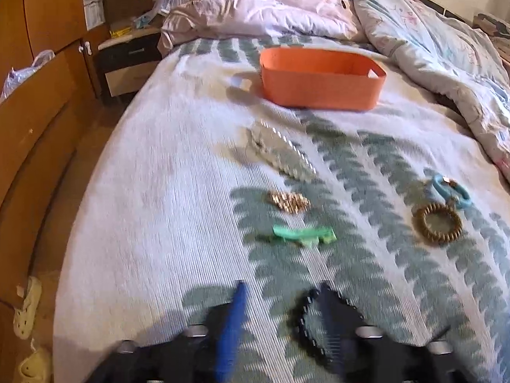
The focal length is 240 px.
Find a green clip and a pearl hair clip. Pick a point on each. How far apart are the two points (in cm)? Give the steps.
Green clip: pixel (305, 235), depth ≈ 21.2 cm
Pearl hair clip: pixel (283, 153), depth ≈ 25.7 cm
Offset across the image ≈ 9.0 cm
Depth offset = 25.7 - 21.2 = 4.5 cm
Total distance = √(offset across the image² + depth offset²) = √(9.0² + 4.5²) = 10.1 cm
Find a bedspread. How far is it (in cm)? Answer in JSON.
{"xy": [153, 206], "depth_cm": 21.0}
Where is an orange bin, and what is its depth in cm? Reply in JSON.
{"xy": [318, 79], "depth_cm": 29.1}
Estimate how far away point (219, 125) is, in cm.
29.0
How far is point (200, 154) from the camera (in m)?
0.254
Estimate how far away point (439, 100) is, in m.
0.455
